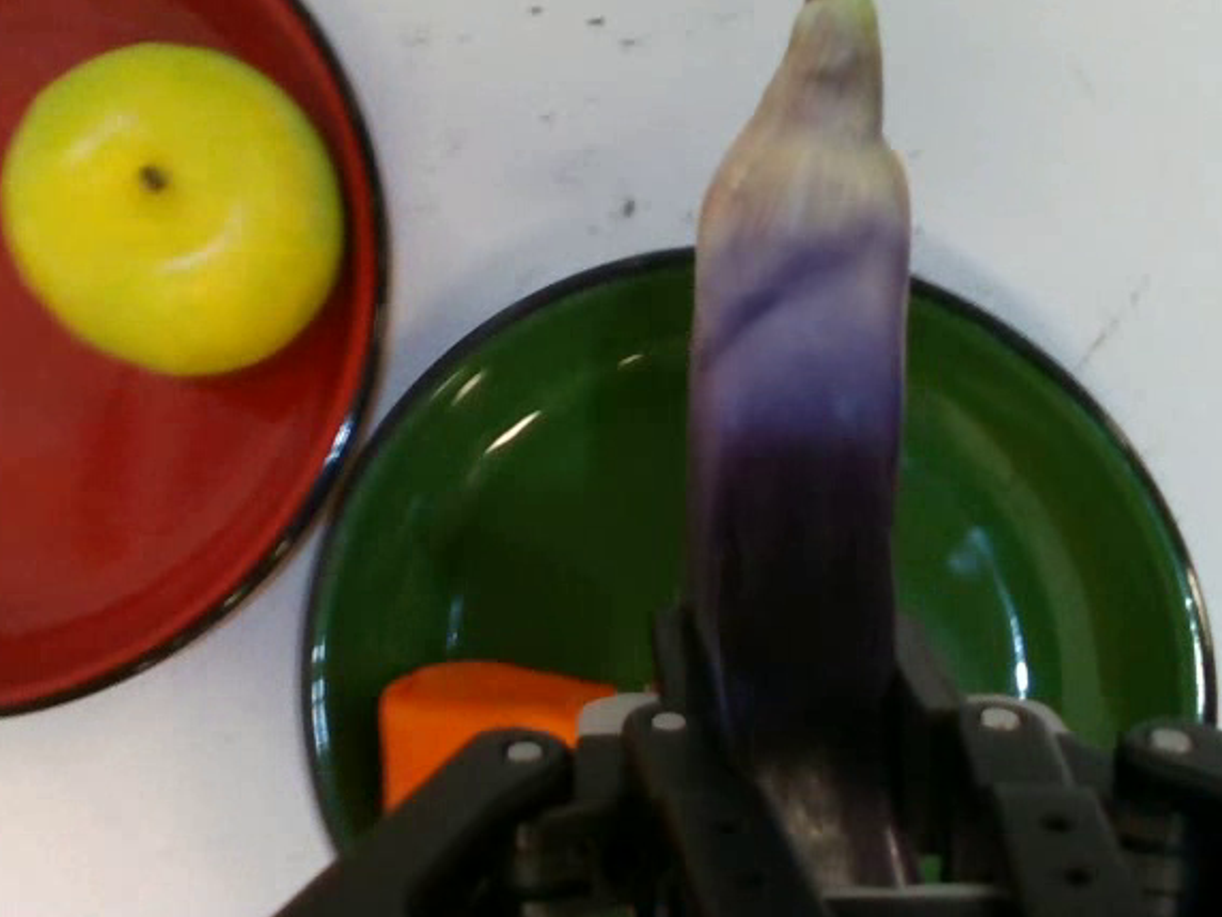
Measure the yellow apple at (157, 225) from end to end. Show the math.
Physical size ≈ 8.0 cm
Edges: (60, 323), (286, 96)
Size in pixels = sqrt((286 - 60)^2 + (323 - 96)^2) = 320 px
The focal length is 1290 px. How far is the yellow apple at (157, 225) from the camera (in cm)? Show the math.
Distance from the camera = focal length * physical size / size in pixels = 1290 * 8.0 / 320 = 32.2 cm
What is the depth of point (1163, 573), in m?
0.316
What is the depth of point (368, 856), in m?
0.115
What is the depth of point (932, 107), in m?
0.362
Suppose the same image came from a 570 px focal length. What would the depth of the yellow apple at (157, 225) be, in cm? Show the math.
Distance from the camera = focal length * physical size / size in pixels = 570 * 8.0 / 320 = 14.2 cm
